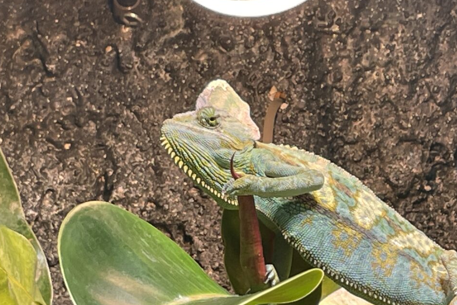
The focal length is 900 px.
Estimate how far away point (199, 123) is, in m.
0.514
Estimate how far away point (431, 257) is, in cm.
55.3
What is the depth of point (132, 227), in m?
0.487
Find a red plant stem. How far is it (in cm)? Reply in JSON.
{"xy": [250, 240], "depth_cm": 46.6}
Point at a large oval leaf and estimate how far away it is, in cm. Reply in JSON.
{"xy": [145, 279], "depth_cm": 46.5}
